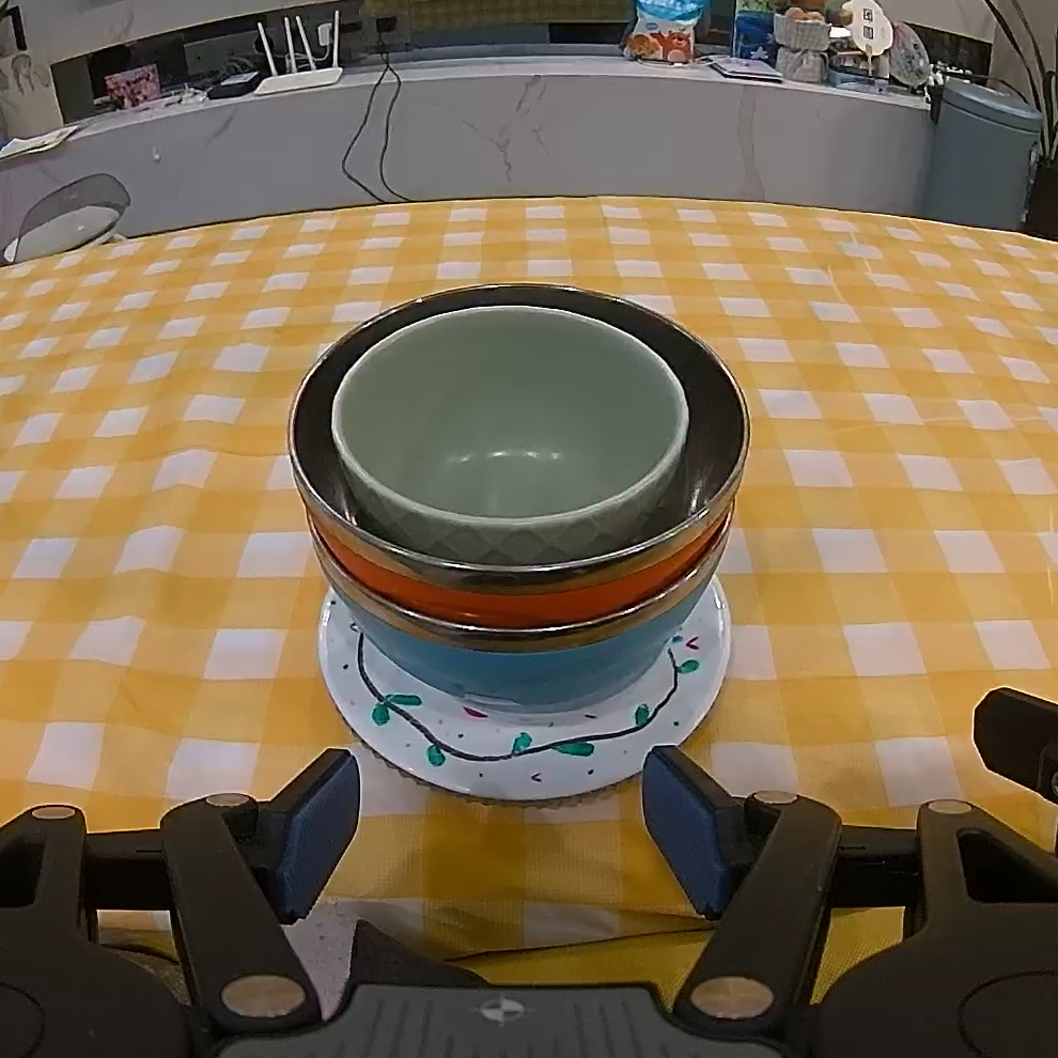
Q1. Check which of the green bowl located at (x=493, y=432) and the orange bowl located at (x=593, y=601) is farther from the camera.
1. the orange bowl 2. the green bowl
A1. 2.

Q2. the green bowl located at (x=493, y=432), width
1. 4 cm 2. 9 cm 3. 2 cm 4. 21 cm
A2. 2.

Q3. How far is the white plate located at (x=433, y=736) from me, looking through this camera?
1. 14 cm 2. 47 cm 3. 25 cm
A3. 3.

